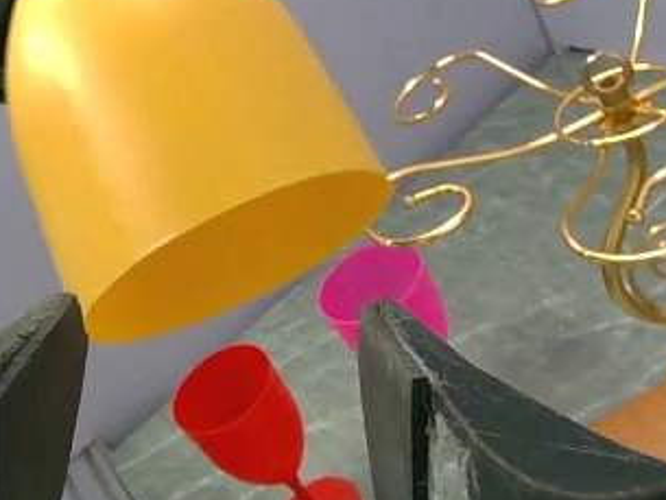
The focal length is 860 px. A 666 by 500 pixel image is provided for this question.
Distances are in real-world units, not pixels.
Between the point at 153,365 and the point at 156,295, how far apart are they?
0.740m

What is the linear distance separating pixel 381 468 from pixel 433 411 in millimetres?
37

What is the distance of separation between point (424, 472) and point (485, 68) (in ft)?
3.276

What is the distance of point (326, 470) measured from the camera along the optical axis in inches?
29.48

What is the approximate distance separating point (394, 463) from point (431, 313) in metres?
0.520

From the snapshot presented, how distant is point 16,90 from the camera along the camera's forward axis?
205 millimetres

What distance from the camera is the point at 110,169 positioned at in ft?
0.586

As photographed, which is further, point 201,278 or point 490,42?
point 490,42

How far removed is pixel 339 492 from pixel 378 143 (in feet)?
1.425

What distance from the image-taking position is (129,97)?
18.0 cm

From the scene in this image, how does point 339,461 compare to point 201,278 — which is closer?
point 201,278

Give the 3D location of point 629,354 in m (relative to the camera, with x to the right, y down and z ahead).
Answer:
(0.228, 0.080, 0.693)

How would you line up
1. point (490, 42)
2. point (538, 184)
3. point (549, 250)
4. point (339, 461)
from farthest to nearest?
1. point (490, 42)
2. point (538, 184)
3. point (549, 250)
4. point (339, 461)

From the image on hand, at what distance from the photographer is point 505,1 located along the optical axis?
40.91 inches

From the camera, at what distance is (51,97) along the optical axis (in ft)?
0.632

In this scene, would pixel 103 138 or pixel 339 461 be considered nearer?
pixel 103 138

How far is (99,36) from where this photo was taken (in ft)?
0.615

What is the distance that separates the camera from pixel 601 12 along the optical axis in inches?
38.94

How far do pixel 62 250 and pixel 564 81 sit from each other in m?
0.915

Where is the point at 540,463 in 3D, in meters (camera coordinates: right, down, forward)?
(0.018, 0.018, 0.077)

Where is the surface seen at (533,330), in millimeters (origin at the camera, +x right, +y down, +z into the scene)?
(170, 68, 757)

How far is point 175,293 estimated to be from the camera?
21.4 centimetres

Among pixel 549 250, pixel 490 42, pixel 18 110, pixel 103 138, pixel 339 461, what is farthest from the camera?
pixel 490 42
